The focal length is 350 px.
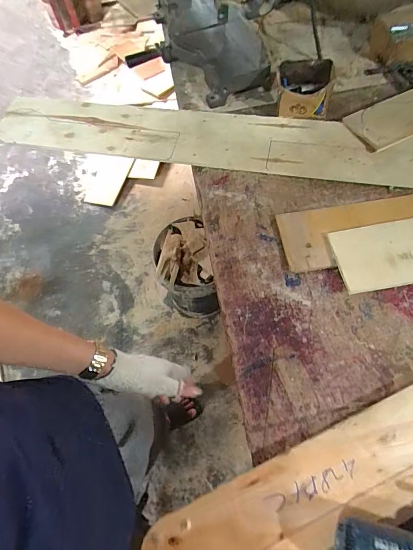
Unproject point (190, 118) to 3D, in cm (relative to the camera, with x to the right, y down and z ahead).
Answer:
(-3.7, -36.2, 82.1)

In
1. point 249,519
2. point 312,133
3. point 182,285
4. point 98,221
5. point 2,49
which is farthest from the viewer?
point 2,49

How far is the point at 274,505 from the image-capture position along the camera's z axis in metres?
0.477

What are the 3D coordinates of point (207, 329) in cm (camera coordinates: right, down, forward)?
(0.3, 20.7, 135.6)

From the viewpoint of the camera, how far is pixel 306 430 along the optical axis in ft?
1.740

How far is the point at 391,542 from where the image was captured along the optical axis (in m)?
0.407

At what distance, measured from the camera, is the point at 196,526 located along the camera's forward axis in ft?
1.555

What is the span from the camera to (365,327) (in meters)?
0.589

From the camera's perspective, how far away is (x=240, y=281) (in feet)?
2.119

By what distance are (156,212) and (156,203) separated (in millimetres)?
56

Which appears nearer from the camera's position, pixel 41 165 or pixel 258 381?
pixel 258 381

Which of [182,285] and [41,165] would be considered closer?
[182,285]

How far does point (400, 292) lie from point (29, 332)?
574mm

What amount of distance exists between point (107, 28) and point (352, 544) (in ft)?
7.892

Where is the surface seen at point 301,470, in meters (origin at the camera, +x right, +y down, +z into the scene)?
(0.132, 0.272, 0.493)

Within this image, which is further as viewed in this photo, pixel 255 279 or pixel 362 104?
pixel 362 104

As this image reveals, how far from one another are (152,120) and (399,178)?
54.5cm

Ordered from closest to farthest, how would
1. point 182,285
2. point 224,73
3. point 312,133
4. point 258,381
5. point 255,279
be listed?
point 258,381 → point 255,279 → point 312,133 → point 224,73 → point 182,285

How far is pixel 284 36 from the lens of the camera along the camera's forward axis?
2.880ft

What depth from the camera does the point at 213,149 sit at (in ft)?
2.492

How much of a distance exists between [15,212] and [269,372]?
5.002ft

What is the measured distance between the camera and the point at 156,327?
4.506 feet

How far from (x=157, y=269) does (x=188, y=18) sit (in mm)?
683
